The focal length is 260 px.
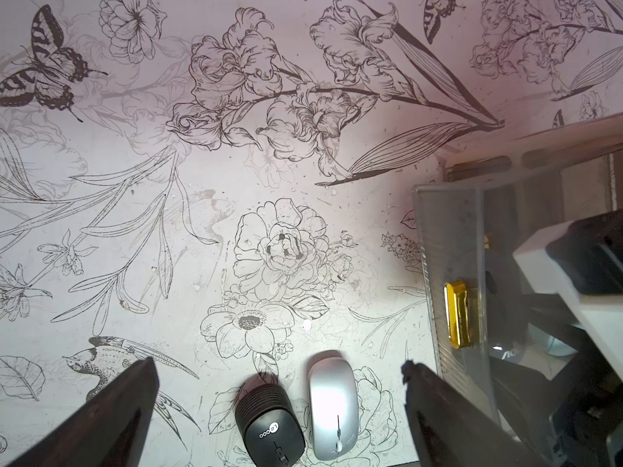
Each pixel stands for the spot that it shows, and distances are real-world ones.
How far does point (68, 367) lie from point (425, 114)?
0.45 m

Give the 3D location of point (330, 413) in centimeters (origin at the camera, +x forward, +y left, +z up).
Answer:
(29.1, -1.9, -18.2)

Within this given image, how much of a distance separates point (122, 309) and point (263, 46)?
27.9 centimetres

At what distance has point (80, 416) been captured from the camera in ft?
0.20

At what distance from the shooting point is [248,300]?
274mm

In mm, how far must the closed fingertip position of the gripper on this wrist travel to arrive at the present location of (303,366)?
228

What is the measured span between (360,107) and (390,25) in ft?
0.31

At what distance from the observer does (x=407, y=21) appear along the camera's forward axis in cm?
31.3

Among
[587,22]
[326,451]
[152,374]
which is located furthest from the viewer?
[587,22]

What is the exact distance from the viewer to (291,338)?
11.63 inches

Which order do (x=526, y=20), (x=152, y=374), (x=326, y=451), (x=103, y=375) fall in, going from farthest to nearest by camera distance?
(x=526, y=20) > (x=326, y=451) > (x=103, y=375) > (x=152, y=374)

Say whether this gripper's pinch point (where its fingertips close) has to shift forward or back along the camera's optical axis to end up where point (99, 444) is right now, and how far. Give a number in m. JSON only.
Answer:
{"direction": "back", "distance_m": 0.033}

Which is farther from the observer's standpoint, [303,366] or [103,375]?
[303,366]

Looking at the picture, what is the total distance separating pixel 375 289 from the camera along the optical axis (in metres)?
0.33

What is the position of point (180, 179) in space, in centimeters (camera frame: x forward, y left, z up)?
(24.1, 12.8, 4.9)

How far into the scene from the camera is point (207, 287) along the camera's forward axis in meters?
0.26

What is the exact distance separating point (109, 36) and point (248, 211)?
190 mm

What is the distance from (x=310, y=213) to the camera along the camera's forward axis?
291 millimetres

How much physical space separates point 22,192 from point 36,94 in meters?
0.08

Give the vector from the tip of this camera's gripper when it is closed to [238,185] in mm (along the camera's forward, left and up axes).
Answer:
(165, 65, 95)

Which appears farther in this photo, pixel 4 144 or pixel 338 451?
pixel 338 451

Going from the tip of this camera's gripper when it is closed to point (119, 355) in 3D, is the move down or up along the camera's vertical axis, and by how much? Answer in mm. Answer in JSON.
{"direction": "down", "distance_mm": 61}

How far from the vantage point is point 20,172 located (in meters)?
0.19

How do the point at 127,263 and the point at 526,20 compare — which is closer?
the point at 127,263

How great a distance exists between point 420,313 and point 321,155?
0.23 meters

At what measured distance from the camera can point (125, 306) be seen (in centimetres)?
23.2

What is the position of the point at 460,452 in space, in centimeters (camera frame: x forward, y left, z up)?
(7.5, -3.9, -5.4)
